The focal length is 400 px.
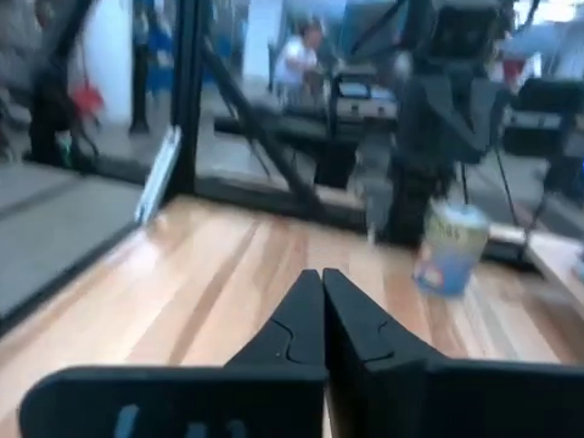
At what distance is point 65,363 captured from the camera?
0.297m

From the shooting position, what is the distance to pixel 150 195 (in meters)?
0.554

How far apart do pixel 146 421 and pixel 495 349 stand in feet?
1.477

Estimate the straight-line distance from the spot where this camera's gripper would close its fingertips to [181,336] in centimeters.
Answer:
27.5

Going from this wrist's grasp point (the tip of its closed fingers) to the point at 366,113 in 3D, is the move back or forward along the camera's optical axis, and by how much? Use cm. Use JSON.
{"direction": "forward", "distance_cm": 21.8}

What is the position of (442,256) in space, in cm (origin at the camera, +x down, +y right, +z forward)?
(4.4, 17.8, 47.7)

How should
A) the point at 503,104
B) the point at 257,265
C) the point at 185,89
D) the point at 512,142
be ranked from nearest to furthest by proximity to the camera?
the point at 503,104 → the point at 512,142 → the point at 257,265 → the point at 185,89

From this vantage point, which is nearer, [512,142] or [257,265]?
[512,142]

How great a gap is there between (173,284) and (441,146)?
0.296m

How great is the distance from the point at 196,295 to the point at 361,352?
1.200ft

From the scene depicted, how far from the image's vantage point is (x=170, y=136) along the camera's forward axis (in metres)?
0.589

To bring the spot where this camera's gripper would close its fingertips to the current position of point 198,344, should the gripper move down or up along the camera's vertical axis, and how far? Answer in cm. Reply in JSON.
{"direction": "down", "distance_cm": 9.1}

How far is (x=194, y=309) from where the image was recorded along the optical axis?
1.264ft

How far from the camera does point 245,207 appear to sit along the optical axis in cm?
63.9

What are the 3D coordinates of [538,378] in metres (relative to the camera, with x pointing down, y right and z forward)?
(0.014, 0.022, 0.036)

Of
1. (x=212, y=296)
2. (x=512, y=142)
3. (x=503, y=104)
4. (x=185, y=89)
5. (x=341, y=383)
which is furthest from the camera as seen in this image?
(x=185, y=89)

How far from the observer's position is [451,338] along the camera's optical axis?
0.415 metres

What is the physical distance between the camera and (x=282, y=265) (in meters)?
0.497

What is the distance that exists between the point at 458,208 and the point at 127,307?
388 mm

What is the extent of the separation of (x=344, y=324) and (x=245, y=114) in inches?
21.21

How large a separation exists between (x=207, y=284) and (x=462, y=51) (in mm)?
326

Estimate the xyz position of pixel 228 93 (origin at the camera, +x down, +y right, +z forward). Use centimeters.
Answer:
(-18.3, -9.4, 57.1)

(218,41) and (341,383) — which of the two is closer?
(341,383)

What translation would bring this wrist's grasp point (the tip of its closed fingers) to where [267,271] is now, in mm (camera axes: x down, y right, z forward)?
(44, -37, 365)

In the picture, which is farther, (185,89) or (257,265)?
(185,89)

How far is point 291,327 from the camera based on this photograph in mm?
70

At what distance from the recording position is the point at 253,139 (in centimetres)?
59.1
